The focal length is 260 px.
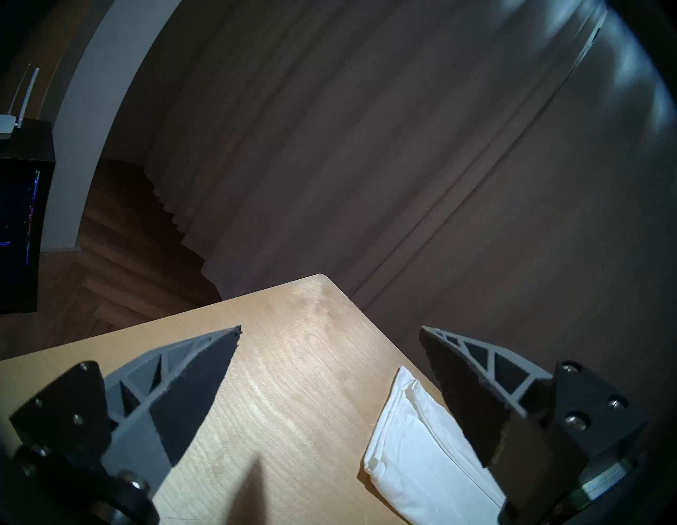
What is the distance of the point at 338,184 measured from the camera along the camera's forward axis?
1080 mm

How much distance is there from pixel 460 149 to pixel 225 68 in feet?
4.42

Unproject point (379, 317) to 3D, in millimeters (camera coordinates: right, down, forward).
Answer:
(184, 230, 1048)

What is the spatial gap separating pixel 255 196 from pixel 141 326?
113.5 centimetres

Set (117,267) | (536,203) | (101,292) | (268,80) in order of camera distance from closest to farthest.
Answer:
(536,203) → (101,292) → (117,267) → (268,80)

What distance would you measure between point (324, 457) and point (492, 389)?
8.44 inches

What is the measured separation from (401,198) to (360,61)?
0.63 metres

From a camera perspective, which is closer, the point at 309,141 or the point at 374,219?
the point at 374,219

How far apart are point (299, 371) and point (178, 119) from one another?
1.83 m

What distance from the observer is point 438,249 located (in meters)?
0.94

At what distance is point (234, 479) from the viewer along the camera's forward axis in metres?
0.16

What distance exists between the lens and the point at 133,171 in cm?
161.8

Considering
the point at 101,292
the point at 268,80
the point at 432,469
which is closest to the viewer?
the point at 432,469

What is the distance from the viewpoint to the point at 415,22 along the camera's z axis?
909 mm

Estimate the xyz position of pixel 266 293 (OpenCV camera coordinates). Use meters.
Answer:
(-0.093, 0.044, 0.352)

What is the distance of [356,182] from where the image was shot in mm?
1049

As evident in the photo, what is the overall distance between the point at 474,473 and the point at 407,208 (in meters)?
0.84

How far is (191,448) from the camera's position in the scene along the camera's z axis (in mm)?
154

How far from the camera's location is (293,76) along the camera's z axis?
1.14 meters

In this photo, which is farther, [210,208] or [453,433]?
[210,208]

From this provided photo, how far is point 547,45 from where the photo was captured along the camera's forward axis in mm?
720

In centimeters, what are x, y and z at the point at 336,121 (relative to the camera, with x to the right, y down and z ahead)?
(1.0, -59.9, 106.6)
